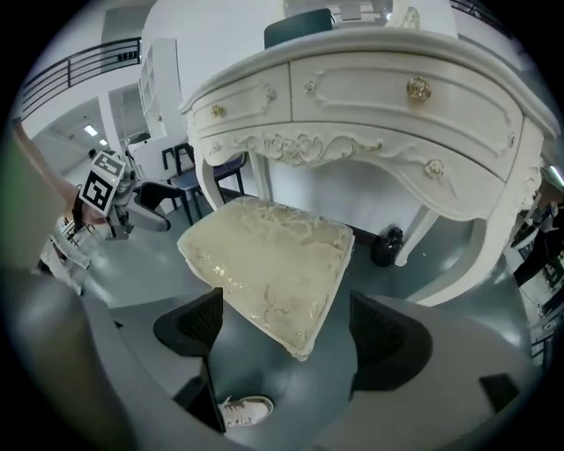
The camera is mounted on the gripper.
> Need to know the nearer one: pixel (390, 138) or pixel (243, 222).
pixel (390, 138)
> Need to know the nearer one: pixel (293, 105) or pixel (232, 141).
pixel (293, 105)
> Need to know the nearer one: pixel (271, 292) or pixel (259, 212).
pixel (271, 292)
> Measure pixel (271, 292) to pixel (259, 212), straight line. A rough figure will do.
18 cm
> At what distance from the camera does pixel (393, 206) appear? A rough figure will do.
53 cm
